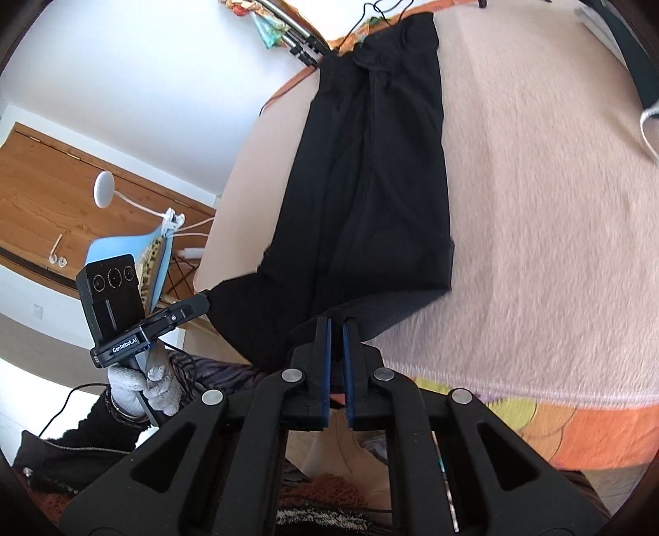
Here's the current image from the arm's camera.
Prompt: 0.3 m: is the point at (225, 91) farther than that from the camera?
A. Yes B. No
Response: A

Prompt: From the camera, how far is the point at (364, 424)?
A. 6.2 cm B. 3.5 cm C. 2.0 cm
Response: A

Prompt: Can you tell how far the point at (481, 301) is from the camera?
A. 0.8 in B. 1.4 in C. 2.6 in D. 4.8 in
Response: D

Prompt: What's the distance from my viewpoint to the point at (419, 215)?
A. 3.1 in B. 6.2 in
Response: B

